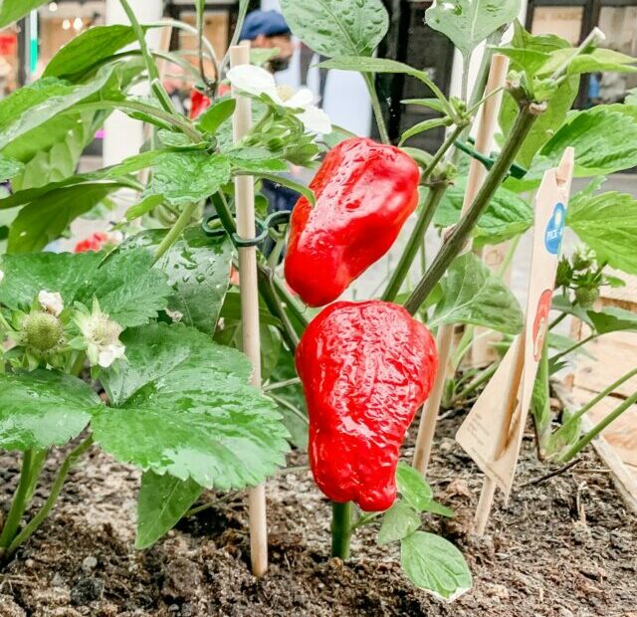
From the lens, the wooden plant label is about 18.7 in away.
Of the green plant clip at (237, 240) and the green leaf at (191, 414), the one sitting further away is the green plant clip.
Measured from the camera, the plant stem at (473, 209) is 18.5 in away.
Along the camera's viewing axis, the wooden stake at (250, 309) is 19.3 in out.
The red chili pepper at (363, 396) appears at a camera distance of 17.0 in.
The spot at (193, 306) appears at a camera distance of 19.0 in.
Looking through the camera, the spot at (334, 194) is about 17.9 in away.
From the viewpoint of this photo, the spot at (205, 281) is 19.0 in away.
